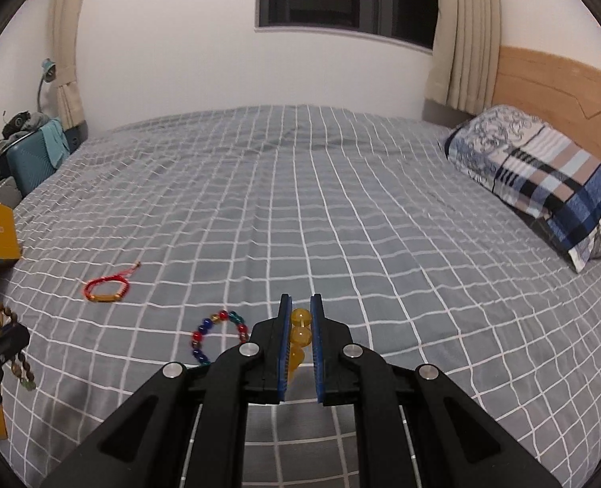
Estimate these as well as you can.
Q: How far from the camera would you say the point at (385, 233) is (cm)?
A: I'd estimate 37 cm.
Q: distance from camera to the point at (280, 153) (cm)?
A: Depth: 67 cm.
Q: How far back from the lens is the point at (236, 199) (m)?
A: Its depth is about 0.46 m.
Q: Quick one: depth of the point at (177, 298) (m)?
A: Around 0.25 m.
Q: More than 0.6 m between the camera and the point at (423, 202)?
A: no
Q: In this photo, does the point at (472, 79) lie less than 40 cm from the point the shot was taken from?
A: no
